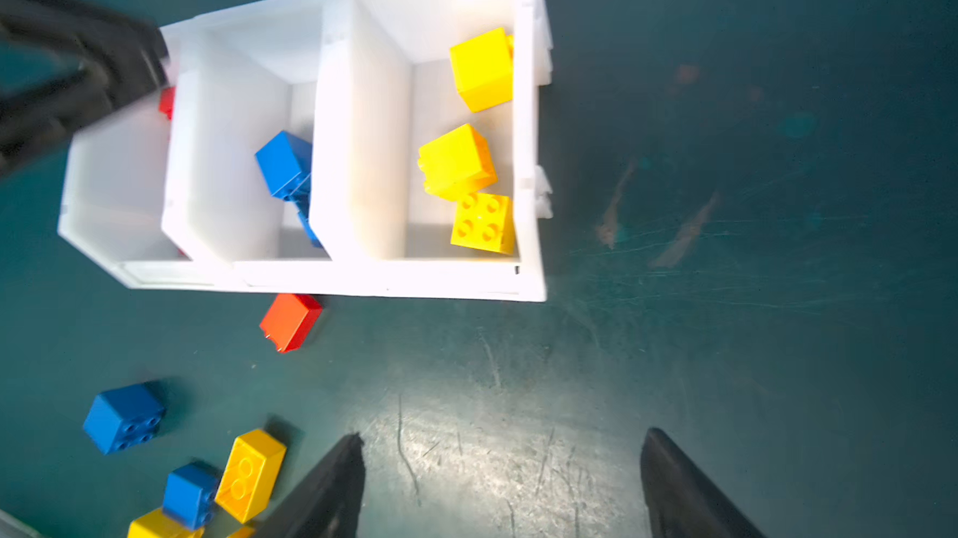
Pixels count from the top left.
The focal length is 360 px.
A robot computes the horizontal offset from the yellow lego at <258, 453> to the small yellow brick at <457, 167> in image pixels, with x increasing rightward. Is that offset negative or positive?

positive

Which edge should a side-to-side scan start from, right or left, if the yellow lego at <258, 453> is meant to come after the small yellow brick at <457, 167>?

right

